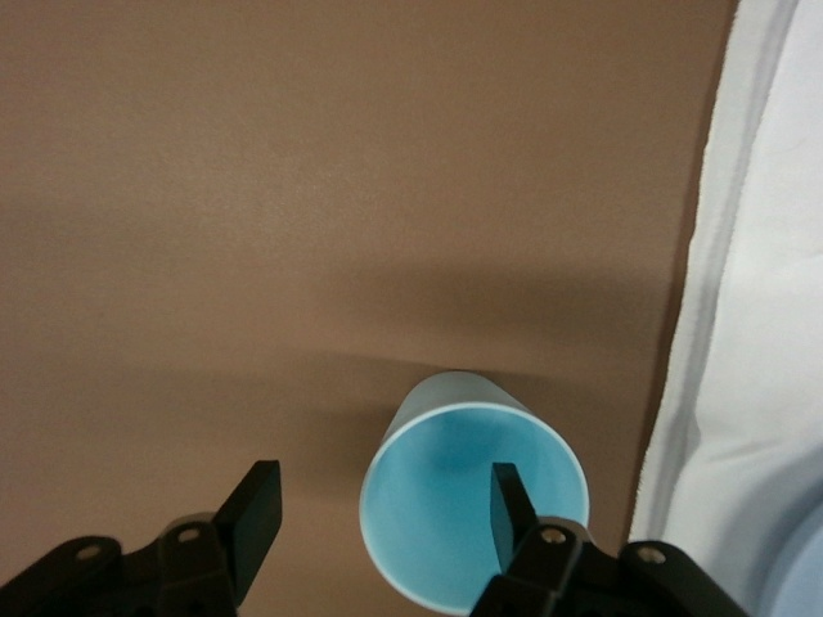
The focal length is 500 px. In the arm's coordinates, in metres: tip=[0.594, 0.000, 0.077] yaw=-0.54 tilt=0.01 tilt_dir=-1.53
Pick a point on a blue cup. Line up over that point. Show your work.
Blue cup: at (427, 487)
Where the gripper would land: (387, 476)
Error right in the image ≈ 0.016 m
Error up in the image ≈ -0.025 m
Image right, in the arm's axes = (cos(yaw), sin(yaw)) = (cos(-0.54), sin(-0.54)) = (0.858, -0.514)
Image up, in the arm's axes = (-sin(yaw), cos(yaw)) = (0.514, 0.858)
Move = error right × image right + error up × image up = 0.016 × (0.858, -0.514) + (-0.025) × (0.514, 0.858) = (0.001, -0.030) m
Goal = tip + move = (0.594, 0.000) + (0.001, -0.030) = (0.595, -0.030) m
Length of the move = √(0.001² + (-0.030)²) = 0.030 m
Already lined up (within 0.02 m)? 0.030 ≥ 0.02, so no
